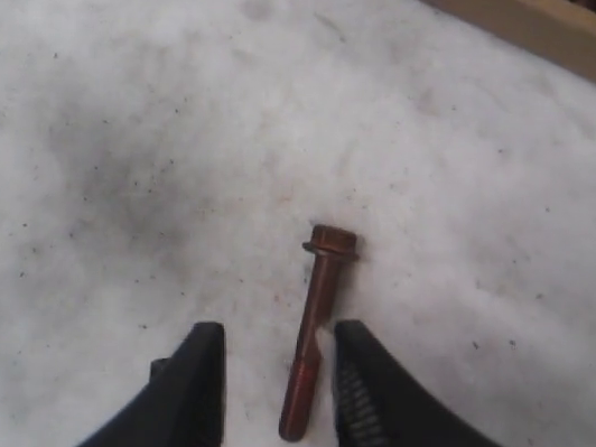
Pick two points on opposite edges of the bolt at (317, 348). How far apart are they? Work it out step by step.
Real size ≈ 7.1 cm
Endpoints: (307, 426), (333, 227)
Size in the image = √((333 − 307)² + (426 − 227)²) = 201 px
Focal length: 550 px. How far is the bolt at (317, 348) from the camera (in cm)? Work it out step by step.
Distance from the camera = focal length × real size ÷ size in the image = 550 × 7.1 ÷ 201 = 19.4 cm
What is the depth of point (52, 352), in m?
0.227
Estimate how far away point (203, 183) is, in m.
0.215
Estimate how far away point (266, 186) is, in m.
0.207
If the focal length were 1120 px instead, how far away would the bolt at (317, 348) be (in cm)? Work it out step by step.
Distance from the camera = focal length × real size ÷ size in the image = 1120 × 7.1 ÷ 201 = 39.6 cm
